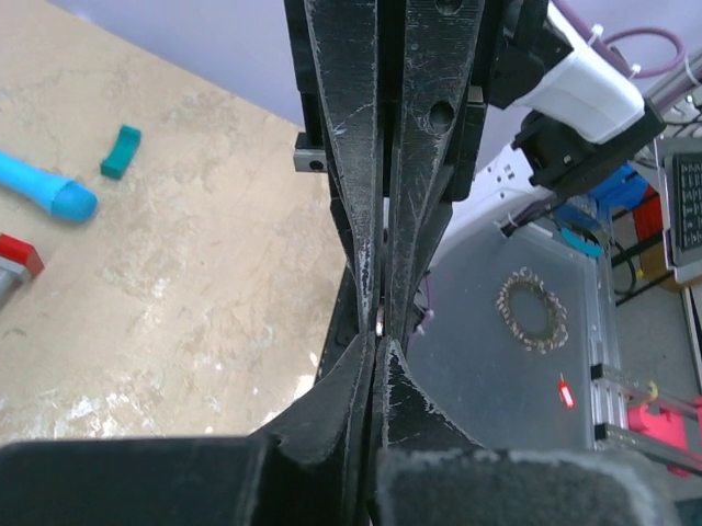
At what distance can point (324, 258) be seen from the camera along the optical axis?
2.443 feet

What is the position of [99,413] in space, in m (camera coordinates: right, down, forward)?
(-0.272, 0.164, 0.541)

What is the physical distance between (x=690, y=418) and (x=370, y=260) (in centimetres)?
105.8

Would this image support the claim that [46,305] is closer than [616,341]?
Yes

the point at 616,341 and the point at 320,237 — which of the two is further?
the point at 616,341

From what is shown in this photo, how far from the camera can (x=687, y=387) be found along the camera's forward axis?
222.8cm

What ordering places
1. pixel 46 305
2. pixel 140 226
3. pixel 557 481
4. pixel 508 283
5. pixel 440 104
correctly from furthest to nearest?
pixel 508 283, pixel 140 226, pixel 46 305, pixel 440 104, pixel 557 481

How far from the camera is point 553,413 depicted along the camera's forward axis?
76.9 cm

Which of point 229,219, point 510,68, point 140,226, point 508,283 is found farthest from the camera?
point 508,283

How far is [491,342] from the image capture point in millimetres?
786

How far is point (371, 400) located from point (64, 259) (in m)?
0.613

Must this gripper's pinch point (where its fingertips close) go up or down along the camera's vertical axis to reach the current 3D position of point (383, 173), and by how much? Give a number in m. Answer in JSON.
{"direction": "up", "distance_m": 0.054}

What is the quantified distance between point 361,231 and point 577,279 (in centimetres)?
93.3

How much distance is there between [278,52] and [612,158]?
0.552 meters

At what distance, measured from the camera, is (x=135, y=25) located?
0.785 metres

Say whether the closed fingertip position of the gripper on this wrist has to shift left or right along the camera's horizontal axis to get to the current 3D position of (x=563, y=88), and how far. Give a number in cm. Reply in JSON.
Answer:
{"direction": "right", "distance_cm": 15.2}

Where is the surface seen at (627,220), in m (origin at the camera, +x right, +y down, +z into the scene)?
(1.547, -0.237, 2.475)

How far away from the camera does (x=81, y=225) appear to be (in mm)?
627

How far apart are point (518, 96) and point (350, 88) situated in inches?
6.75

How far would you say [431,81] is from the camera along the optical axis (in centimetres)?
14.1

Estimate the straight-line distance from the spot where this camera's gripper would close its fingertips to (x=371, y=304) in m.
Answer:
0.013

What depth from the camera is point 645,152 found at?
729mm

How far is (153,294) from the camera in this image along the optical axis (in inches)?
24.41

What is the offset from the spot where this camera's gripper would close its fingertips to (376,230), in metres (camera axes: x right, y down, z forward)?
(0.000, -0.036, 0.004)

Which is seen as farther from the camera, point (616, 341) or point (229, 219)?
point (616, 341)

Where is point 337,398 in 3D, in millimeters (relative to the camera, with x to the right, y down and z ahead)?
(-2, 27, 93)

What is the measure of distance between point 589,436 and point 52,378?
0.795 m
